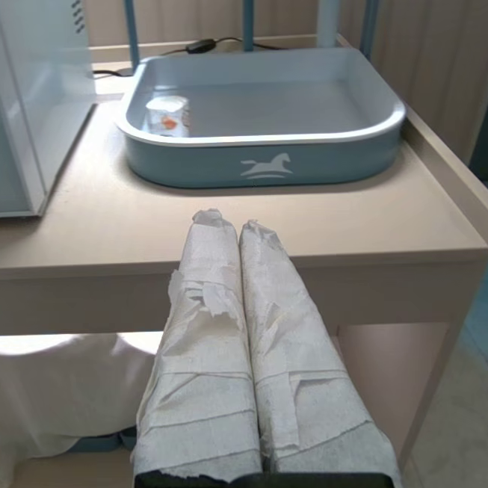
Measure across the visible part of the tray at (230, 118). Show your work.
Physical size ≈ 33.0 cm
Edge pixels: (117, 123), (405, 112)
Apparent size = √((405 − 117)² + (123 − 112)²) = 288 px
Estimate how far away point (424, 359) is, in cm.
60.0
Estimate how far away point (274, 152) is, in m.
0.525
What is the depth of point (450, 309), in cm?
51.2
